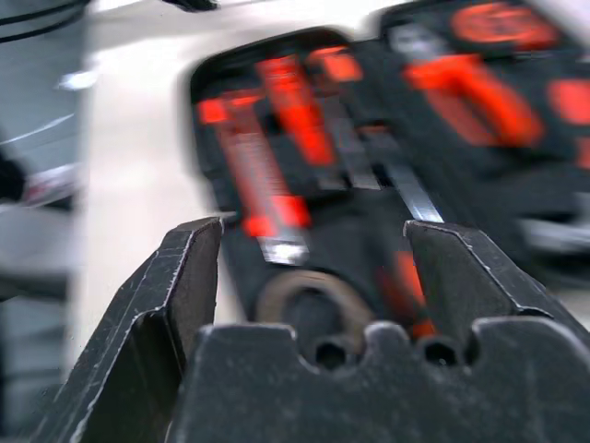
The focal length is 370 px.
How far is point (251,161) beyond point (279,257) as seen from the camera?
Roughly 33 mm farther from the camera.
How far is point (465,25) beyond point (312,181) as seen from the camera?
Roughly 49 mm farther from the camera.
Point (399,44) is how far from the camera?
Approximately 274 mm.
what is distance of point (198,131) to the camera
Point (198,131) sits about 250 mm away.
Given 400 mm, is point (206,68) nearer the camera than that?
Yes.
